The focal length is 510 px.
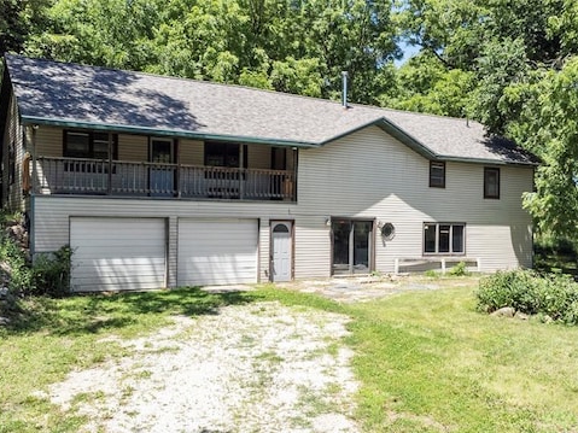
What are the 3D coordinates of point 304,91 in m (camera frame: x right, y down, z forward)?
(0.92, -7.21, 29.15)

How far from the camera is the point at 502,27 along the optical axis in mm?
23005

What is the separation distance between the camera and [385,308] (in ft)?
40.0

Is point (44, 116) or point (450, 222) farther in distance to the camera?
point (450, 222)

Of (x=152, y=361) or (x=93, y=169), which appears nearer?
(x=152, y=361)

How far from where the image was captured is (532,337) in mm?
9094

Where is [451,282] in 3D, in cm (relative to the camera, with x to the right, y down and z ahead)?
(554, 226, 1699)

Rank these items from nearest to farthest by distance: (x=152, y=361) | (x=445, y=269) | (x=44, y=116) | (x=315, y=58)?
(x=152, y=361)
(x=44, y=116)
(x=445, y=269)
(x=315, y=58)

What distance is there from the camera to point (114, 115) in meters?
14.9

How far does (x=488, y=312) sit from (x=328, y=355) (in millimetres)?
4919

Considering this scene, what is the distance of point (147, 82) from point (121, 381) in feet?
44.5

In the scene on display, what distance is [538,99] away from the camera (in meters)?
17.4

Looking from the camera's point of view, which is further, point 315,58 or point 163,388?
point 315,58

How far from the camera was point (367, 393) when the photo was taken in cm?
653

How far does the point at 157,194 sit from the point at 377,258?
814 centimetres

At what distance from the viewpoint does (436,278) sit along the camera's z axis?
1817cm

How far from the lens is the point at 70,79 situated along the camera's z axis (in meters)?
16.6

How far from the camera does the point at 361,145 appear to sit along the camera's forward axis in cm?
1851

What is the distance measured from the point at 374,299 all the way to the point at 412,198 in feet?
23.3

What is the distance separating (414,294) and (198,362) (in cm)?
790

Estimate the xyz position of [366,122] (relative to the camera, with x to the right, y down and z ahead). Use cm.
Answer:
(275, -335, 1793)

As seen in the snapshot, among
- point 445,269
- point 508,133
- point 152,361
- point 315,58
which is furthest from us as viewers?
point 315,58

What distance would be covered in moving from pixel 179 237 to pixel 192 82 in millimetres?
6920
